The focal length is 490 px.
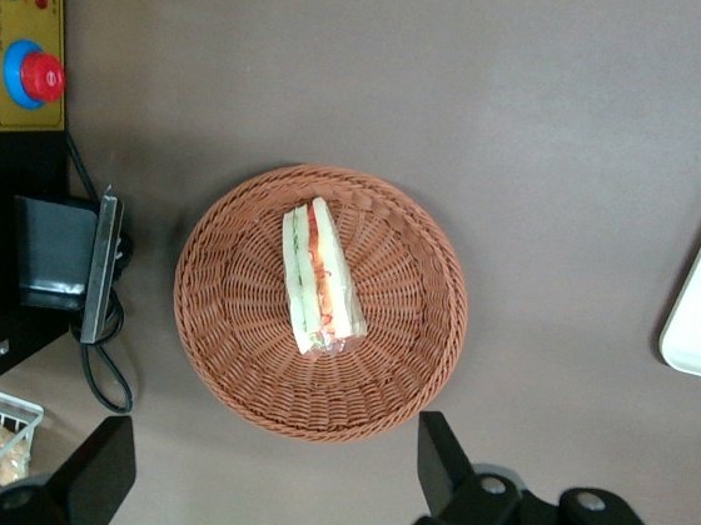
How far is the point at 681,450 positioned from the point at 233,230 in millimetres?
555

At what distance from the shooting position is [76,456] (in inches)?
4.49

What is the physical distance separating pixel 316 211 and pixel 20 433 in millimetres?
454

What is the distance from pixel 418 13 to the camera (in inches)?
17.61

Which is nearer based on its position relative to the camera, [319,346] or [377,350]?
[319,346]

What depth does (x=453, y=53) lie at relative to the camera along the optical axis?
1.491 feet

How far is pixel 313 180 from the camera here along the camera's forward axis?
44.2 centimetres

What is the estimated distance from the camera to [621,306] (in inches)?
20.17

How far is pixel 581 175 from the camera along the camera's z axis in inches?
18.81

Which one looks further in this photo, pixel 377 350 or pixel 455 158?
pixel 377 350

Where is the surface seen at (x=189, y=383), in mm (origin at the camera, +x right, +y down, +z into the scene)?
(-192, 144, 577)

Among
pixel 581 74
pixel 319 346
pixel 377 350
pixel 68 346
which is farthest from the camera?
pixel 68 346

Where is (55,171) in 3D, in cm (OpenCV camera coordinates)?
(-30.3, -9.3, 49.0)

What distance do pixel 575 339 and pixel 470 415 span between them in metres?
0.145

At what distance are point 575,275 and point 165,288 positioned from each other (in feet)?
1.454

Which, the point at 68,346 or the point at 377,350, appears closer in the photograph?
the point at 377,350

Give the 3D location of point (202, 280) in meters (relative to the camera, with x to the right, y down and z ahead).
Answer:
(-0.152, 0.019, 0.496)

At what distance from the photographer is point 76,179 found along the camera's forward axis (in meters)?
0.512

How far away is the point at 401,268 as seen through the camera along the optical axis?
19.87 inches

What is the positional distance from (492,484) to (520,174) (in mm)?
423

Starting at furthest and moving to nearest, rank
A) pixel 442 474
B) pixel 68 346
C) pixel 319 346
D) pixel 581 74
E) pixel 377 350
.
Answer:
pixel 68 346
pixel 377 350
pixel 581 74
pixel 319 346
pixel 442 474

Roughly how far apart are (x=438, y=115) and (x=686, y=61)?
0.225m

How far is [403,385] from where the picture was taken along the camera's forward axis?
519mm
